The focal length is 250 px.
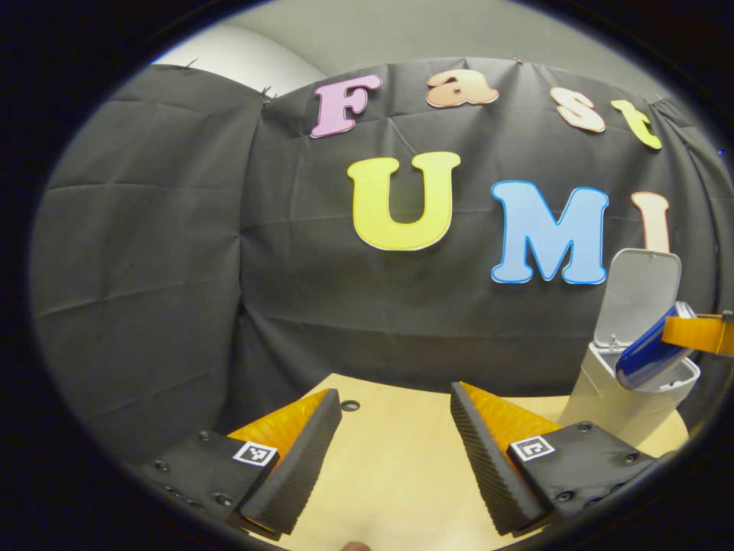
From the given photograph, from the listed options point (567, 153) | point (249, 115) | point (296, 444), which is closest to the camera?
point (296, 444)

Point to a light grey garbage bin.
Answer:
[617,413]

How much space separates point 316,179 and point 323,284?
45.8 cm

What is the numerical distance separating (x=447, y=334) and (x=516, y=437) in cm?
69.3

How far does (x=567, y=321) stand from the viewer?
56.4 centimetres

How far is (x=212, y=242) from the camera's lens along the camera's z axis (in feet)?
2.758

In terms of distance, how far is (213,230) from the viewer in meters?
0.839

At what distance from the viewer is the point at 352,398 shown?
66.0 cm

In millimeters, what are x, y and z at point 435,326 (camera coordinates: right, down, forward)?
(214, 182, 734)

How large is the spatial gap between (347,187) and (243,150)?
0.617 m

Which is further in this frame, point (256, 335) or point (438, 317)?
point (256, 335)

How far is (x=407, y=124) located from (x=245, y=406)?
5.048 ft

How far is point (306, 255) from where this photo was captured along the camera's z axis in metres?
0.888

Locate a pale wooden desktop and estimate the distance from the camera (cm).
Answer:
(391,467), 36.7 cm

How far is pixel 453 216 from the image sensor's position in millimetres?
702

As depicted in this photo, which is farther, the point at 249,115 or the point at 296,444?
the point at 249,115

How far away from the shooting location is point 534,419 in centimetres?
7.6

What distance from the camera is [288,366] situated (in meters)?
0.968

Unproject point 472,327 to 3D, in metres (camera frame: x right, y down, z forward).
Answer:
(0.322, 0.184, 0.690)
